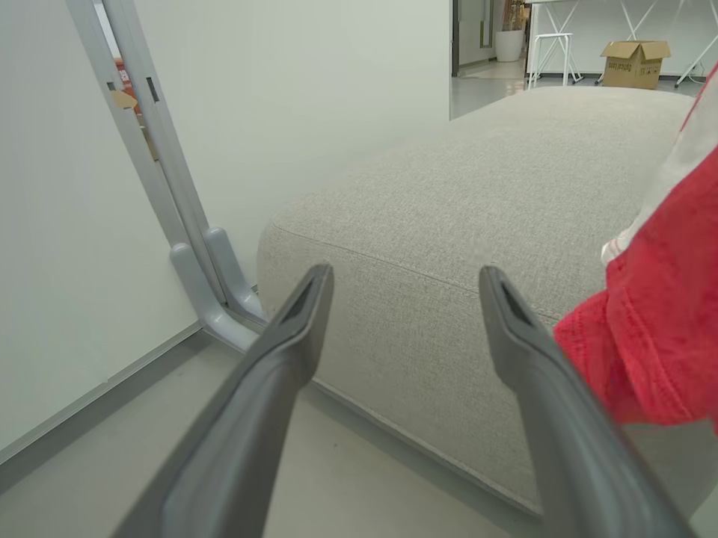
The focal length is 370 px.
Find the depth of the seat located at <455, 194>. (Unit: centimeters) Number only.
41.2
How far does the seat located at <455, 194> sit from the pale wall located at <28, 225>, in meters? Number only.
0.554
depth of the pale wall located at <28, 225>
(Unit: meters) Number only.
0.504
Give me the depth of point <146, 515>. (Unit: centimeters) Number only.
5.3
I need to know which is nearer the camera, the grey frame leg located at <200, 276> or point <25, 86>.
point <25, 86>
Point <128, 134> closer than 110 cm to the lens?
Yes.
